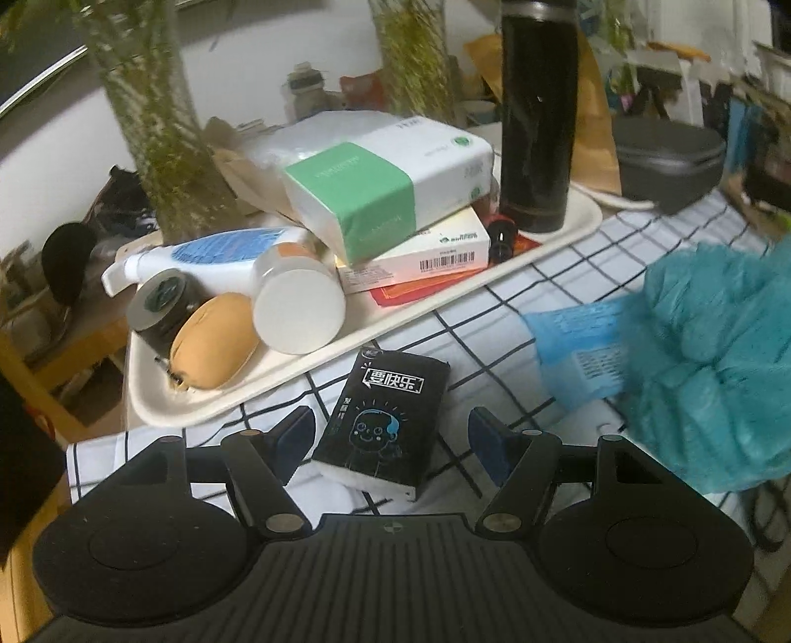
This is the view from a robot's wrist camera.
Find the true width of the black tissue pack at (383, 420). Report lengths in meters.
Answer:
0.050m
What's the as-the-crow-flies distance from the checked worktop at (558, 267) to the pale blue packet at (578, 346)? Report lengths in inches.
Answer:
3.8in
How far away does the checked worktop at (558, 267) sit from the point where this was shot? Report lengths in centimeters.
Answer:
26.9cm
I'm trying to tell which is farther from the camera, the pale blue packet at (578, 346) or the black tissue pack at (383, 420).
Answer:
the pale blue packet
